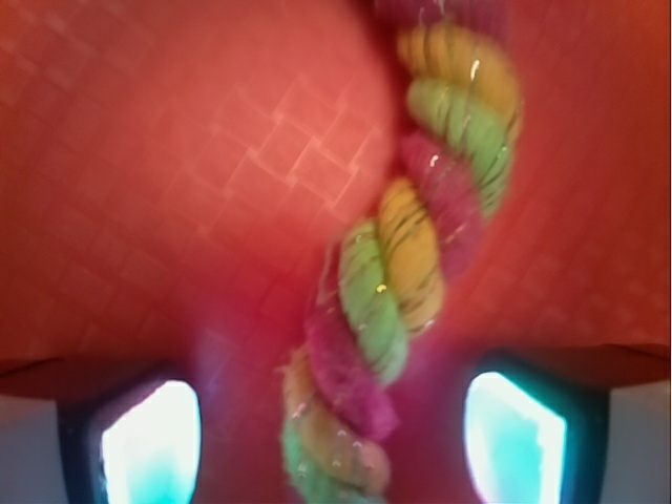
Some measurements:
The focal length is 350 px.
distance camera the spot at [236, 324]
Its depth is about 7.3 centimetres.
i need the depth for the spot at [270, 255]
7.2 centimetres from the camera.
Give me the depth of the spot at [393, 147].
I'd say 7.3 centimetres.
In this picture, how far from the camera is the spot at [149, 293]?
Depth: 7.0 centimetres.
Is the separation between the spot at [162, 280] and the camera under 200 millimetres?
yes
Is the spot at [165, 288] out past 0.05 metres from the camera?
yes
